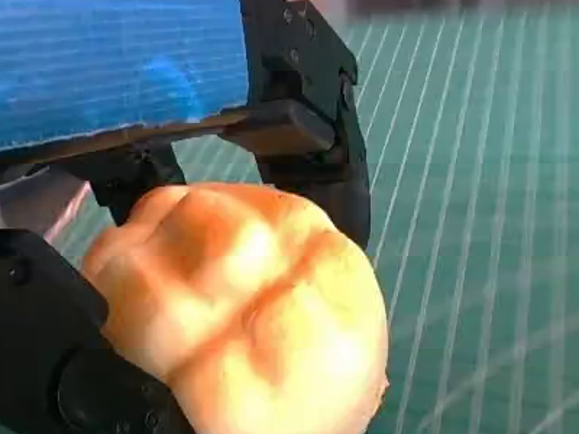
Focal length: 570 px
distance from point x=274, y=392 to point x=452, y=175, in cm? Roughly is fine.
~16 centimetres.
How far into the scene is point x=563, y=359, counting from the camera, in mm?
~170 millimetres.
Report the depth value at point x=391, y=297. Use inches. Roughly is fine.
~8 inches.
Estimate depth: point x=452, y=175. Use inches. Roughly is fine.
~9 inches.
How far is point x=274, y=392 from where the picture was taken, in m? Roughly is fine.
~0.10 metres.
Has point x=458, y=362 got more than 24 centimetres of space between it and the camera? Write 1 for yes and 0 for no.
0
